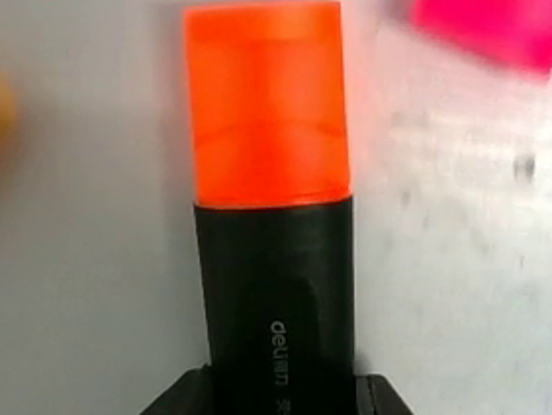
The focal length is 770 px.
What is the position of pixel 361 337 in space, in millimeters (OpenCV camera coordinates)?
(17, 25, 146)

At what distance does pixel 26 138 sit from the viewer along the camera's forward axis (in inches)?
5.53

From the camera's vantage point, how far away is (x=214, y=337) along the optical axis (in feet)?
0.43

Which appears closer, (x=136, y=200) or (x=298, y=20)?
(x=298, y=20)

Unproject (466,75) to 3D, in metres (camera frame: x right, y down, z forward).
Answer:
(0.034, -0.023, 0.139)

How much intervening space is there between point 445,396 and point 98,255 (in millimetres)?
73

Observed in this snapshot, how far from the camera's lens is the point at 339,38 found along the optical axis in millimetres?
126

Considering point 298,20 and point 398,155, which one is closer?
point 298,20

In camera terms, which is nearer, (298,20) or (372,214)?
(298,20)

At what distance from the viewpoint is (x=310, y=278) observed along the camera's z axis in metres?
0.13

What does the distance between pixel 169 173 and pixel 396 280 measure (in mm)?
47

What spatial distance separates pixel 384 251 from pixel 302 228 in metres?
0.03

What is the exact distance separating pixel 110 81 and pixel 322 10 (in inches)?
1.61

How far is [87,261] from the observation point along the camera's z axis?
14.4 centimetres

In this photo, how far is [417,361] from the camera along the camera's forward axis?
14.7cm

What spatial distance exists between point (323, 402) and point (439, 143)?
0.05 metres

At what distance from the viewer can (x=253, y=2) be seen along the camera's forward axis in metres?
0.14

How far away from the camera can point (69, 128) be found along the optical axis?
140mm

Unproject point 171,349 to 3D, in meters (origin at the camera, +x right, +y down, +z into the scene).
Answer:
(-0.020, 0.027, 0.147)

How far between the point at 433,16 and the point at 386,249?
1.68 inches

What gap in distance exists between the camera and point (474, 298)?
145 mm
